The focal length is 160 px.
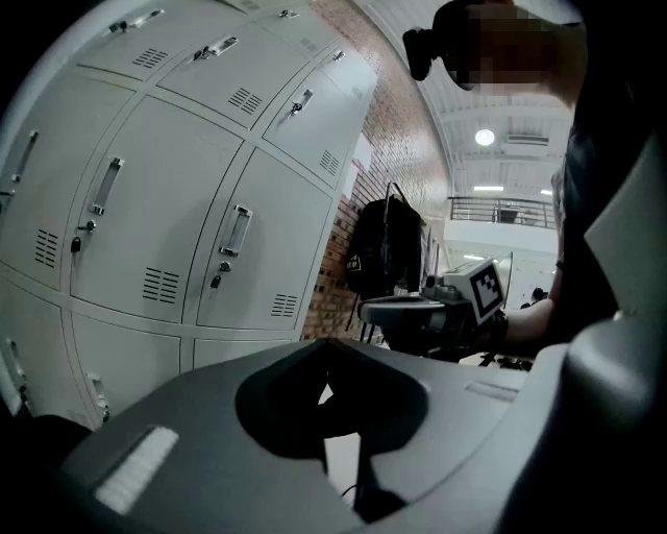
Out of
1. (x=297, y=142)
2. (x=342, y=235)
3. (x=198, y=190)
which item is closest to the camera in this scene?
(x=198, y=190)

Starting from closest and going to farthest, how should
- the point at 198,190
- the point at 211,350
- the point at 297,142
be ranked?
the point at 198,190, the point at 211,350, the point at 297,142

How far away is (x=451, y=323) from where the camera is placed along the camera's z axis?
0.514 ft

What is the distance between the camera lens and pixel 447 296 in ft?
0.561

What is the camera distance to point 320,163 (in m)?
0.427

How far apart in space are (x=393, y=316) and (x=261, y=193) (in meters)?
0.365

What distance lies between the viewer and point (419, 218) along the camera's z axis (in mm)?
1048

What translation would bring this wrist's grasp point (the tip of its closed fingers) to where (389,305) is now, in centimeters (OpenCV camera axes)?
(6.0, -0.6, 6.9)

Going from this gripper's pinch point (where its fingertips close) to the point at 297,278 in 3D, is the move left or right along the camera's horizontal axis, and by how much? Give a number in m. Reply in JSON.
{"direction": "left", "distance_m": 0.104}

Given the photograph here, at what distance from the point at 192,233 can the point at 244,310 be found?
20.6 cm

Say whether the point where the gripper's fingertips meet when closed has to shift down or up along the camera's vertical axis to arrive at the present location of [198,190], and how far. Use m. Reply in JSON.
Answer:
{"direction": "up", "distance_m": 0.205}

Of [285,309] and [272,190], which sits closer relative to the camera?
[272,190]

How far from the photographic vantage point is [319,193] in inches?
17.20

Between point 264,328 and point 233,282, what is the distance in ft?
0.479

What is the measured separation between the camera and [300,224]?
1.348 ft

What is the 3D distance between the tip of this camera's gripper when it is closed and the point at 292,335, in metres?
0.384

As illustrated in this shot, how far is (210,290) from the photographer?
285mm

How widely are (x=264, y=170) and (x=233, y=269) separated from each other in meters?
0.242

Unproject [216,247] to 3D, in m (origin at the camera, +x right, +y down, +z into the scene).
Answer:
(-0.243, -0.037, 0.285)

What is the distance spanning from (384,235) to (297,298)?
75.9cm

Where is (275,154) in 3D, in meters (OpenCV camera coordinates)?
(-0.142, -0.277, 0.335)

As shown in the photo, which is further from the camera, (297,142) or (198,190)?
(297,142)

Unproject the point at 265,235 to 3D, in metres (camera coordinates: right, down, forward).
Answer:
(-0.159, -0.071, 0.353)

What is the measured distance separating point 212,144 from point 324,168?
12.27 inches

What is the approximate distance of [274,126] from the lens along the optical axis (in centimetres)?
31.5

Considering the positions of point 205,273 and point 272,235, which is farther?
point 272,235

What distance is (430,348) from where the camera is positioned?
172 millimetres
